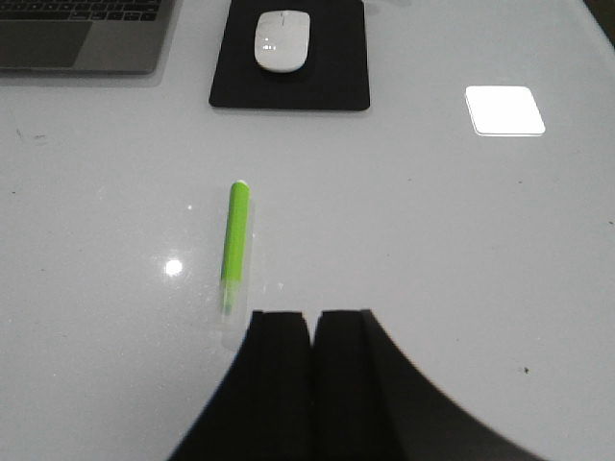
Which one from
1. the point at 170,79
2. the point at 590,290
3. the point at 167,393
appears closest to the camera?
the point at 167,393

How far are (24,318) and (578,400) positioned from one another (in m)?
0.387

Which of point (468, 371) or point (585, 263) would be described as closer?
point (468, 371)

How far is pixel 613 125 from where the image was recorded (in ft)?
1.530

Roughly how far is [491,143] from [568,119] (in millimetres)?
90

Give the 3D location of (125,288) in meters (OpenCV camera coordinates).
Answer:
(-0.136, 0.052, 0.360)

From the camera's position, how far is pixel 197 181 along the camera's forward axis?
0.422 m

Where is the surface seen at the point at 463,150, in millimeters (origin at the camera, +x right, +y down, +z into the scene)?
(149, -65, 445)

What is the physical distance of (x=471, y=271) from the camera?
0.369 meters

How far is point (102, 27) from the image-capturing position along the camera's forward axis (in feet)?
1.770

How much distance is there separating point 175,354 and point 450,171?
279 mm

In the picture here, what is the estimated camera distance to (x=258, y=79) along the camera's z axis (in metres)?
0.501

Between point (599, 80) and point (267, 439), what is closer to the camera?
point (267, 439)

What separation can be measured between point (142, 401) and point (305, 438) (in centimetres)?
27.0

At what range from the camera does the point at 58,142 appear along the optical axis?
44.8cm

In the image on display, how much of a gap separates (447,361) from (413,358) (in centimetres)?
2.3

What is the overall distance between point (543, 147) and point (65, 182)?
1.433 ft

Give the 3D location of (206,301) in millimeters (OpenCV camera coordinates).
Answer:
(-73, 61, 354)

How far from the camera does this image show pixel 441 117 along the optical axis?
0.471m

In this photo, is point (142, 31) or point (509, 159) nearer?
point (509, 159)

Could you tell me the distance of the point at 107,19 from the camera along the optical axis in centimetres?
54.9

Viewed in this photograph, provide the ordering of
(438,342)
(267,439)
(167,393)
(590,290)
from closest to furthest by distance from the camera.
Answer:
(267,439) → (167,393) → (438,342) → (590,290)

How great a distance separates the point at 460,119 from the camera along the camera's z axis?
47.0 cm
